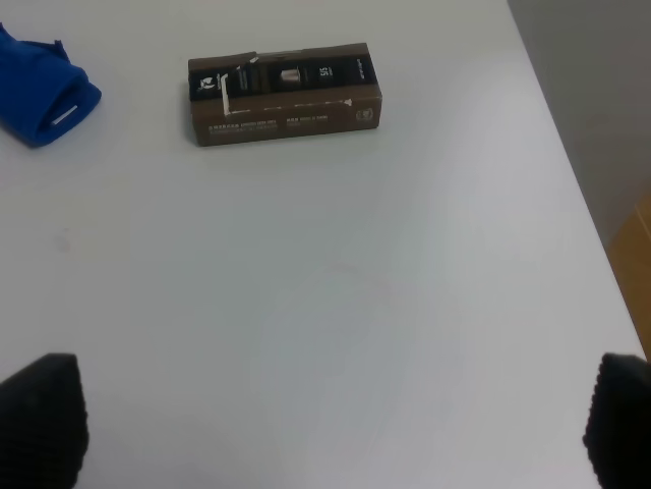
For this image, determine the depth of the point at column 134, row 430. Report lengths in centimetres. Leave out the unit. 37
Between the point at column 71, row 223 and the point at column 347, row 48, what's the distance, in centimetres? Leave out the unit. 25
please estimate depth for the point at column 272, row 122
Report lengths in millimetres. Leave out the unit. 477
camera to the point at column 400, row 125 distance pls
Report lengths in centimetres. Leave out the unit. 51
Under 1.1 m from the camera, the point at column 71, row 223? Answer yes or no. Yes.
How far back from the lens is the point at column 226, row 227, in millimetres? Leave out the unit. 449
